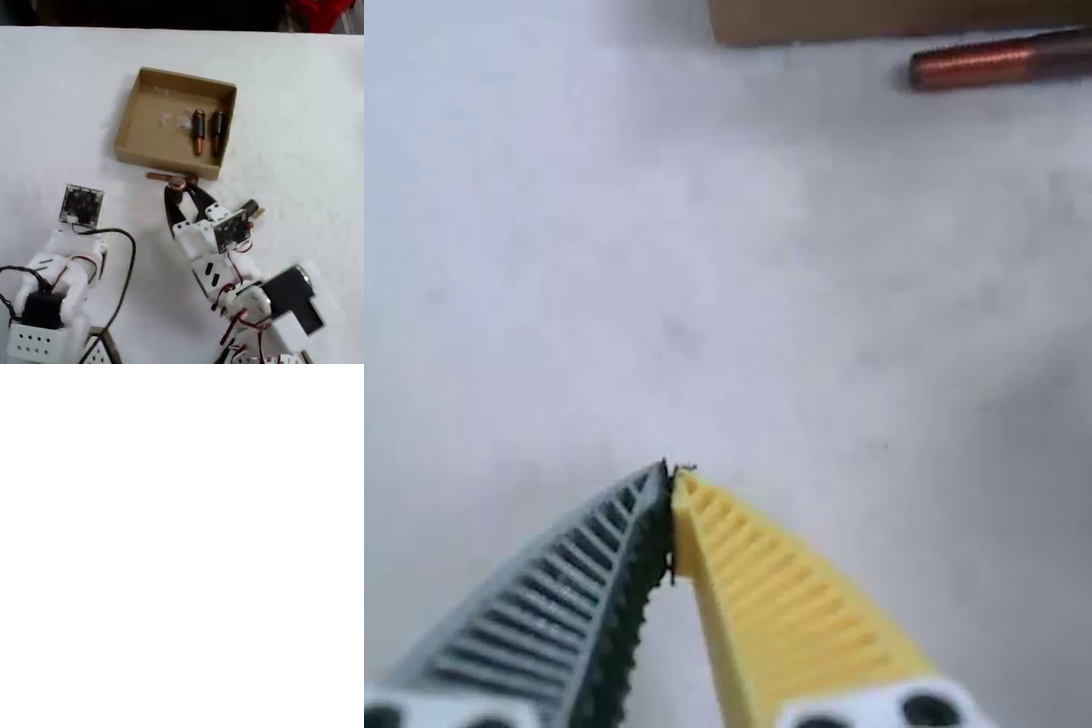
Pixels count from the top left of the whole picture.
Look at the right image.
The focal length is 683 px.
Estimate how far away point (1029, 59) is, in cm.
20.7
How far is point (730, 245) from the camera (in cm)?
22.6
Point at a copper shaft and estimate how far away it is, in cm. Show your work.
Pixel: (998, 62)
Opposite edges: (1048, 33), (1052, 79)
Size in pixels = √((1052 - 1048)² + (79 - 33)²) = 46 px
True size ≈ 1.4 cm
Distance from the camera = focal length × true size / size in pixels = 683 × 1.4 / 46 = 20.8 cm
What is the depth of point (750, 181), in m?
0.233
